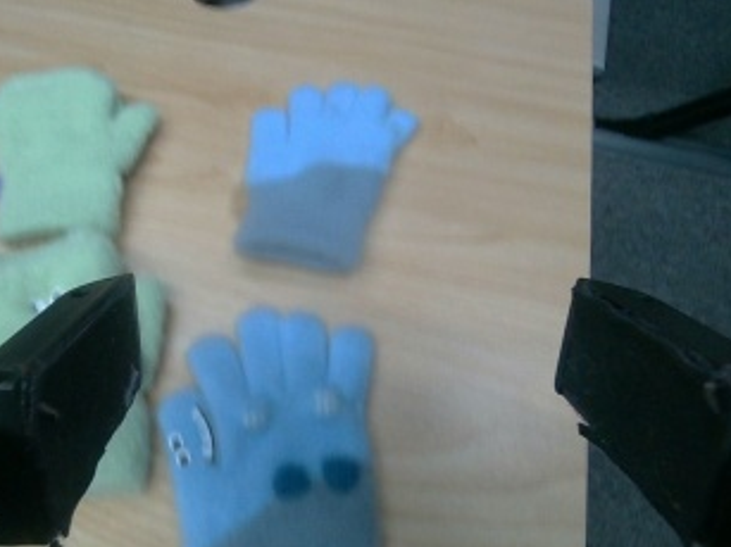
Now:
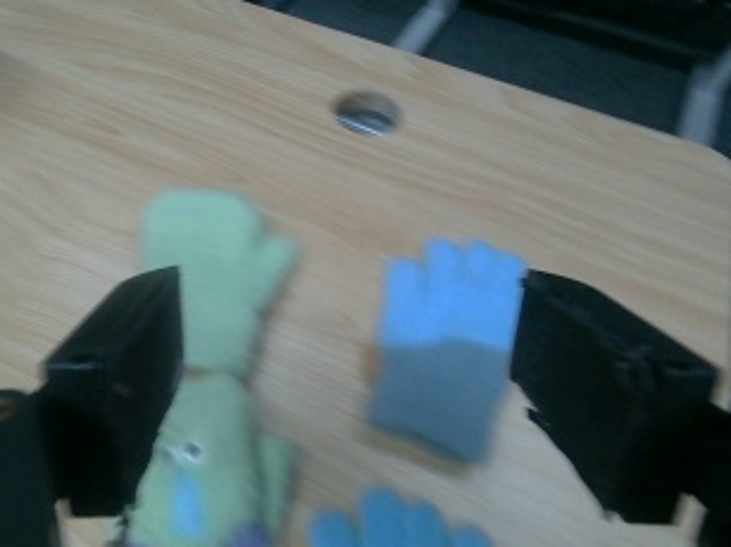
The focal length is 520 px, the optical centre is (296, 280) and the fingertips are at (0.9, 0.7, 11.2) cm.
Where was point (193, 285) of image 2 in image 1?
[46, 157]
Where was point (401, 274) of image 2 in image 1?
[265, 121]
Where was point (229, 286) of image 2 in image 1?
[86, 154]
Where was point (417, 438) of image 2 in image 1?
[292, 262]
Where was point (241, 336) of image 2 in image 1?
[103, 194]
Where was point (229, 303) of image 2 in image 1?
[87, 168]
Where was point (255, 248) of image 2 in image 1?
[111, 116]
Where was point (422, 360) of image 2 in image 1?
[291, 189]
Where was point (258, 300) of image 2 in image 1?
[118, 163]
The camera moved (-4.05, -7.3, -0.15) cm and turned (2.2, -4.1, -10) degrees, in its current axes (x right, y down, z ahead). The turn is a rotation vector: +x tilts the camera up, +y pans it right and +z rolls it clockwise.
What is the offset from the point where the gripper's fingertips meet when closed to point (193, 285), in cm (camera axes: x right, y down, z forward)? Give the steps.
Same point in image 1: (46, 157)
Lens distortion: small
With the camera's turn undone = (46, 157) rotated by (-2.2, 4.1, 10) degrees = (114, 144)
Disparity in y = 144 - 285 = -141 px
Pixels from centre = 144 - 280 = -136 px
Depth = (focal length * move down - pixels from centre * move ahead) / disparity = (520 * (-7.3) - (-136) * (-0.15)) / (-141) = (-3796 - 20.4) / (-141) = -3816.4 / (-141) = 27.1 cm
Right of the camera = (x - centre x) * depth / focal length = (193 - 296) * 27.1 / 520 = -5.4 cm
Down from the camera = (y - centre y) * depth / focal length = (285 - 280) * 27.1 / 520 = 0.3 cm
From the fingertips = (right, down, depth) - fingertips = (-5.4, 0.3, 27.1) - (0.9, 0.7, 11.2) = (-6.3, -0.4, 15.9) cm
Between the fingers? no
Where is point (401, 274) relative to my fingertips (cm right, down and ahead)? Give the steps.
Same point in image 1: (265, 121)
Lens distortion: small
With the camera's turn undone = (265, 121) rotated by (-2.2, 4.1, 10) degrees = (328, 143)
Disparity in y = 143 - 274 = -131 px
Pixels from centre = 143 - 280 = -137 px
Depth = (focal length * move down - pixels from centre * move ahead) / disparity = (520 * (-7.3) - (-137) * (-0.15)) / (-131) = (-3796 - 20.55) / (-131) = -3816.55 / (-131) = 29.1 cm
Right of the camera = (x - centre x) * depth / focal length = (401 - 296) * 29.1 / 520 = 5.9 cm
Down from the camera = (y - centre y) * depth / focal length = (274 - 280) * 29.1 / 520 = -0.3 cm
From the fingertips = (right, down, depth) - fingertips = (5.9, -0.3, 29.1) - (0.9, 0.7, 11.2) = (5.0, -1.0, 17.9) cm
Between the fingers? no
